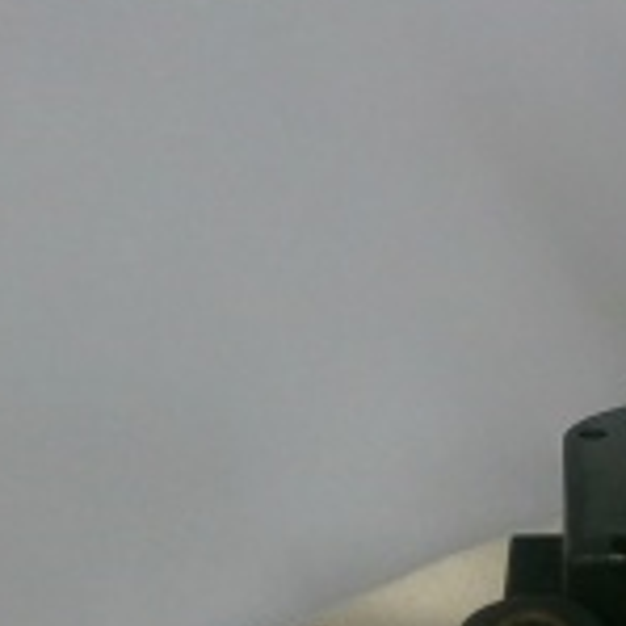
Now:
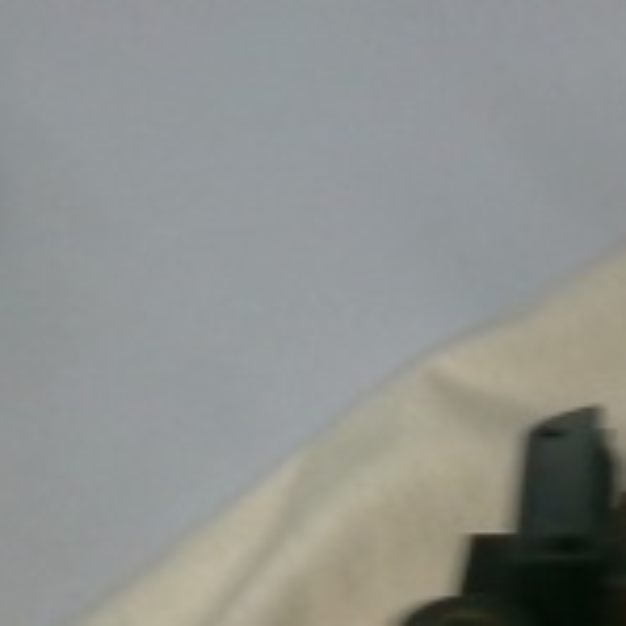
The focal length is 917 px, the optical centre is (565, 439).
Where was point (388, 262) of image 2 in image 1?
out of view
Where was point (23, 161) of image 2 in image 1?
out of view
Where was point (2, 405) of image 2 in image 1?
out of view
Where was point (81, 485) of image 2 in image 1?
out of view
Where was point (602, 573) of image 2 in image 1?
on the gripper
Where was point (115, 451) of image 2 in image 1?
out of view
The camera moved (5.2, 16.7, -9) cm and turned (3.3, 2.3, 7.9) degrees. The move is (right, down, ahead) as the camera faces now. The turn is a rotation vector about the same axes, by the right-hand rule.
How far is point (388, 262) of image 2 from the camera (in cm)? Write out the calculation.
Match in image 1: out of view, so can't triangulate
Estimated depth ≈ 16.5 cm
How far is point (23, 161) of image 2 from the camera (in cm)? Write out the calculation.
Match in image 1: out of view, so can't triangulate
Estimated depth ≈ 17.8 cm
